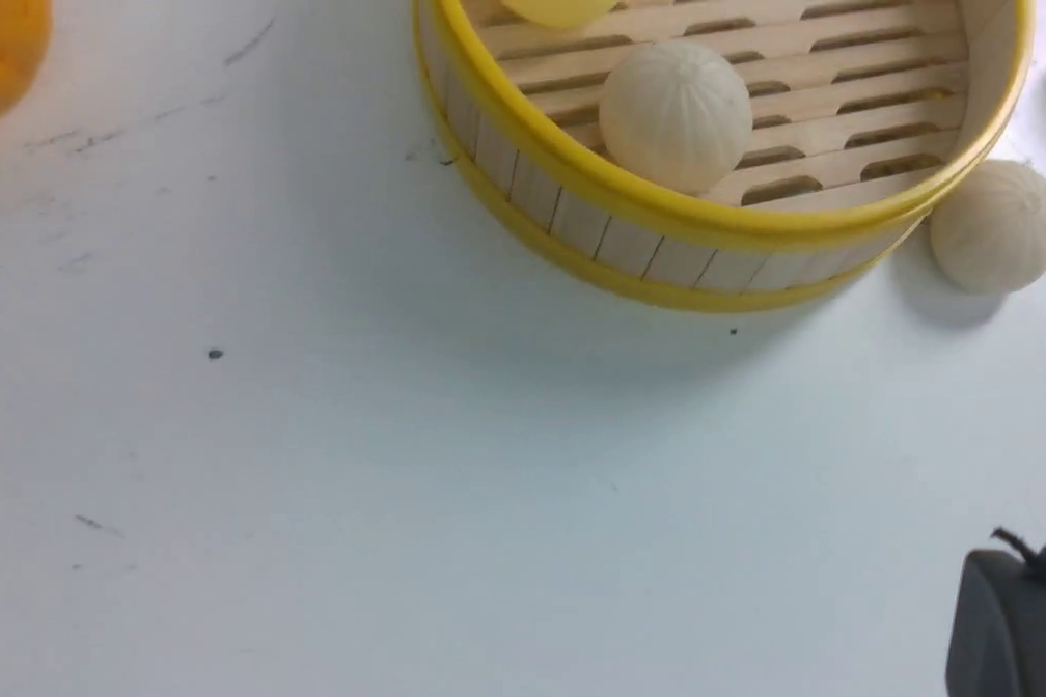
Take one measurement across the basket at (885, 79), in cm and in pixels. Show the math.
Actual span ≈ 18.6 cm
Edges: (450, 155), (985, 155)
Span in the image = 985 − 450 = 535 px
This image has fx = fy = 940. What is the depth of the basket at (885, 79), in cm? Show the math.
Depth = focal length × actual span ÷ span in the image = 940 × 18.6 ÷ 535 = 32.7 cm
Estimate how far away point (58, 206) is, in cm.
30.7
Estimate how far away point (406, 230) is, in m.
0.33
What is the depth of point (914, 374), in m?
0.36
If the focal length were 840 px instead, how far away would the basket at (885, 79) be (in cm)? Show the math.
Depth = focal length × actual span ÷ span in the image = 840 × 18.6 ÷ 535 = 29.2 cm
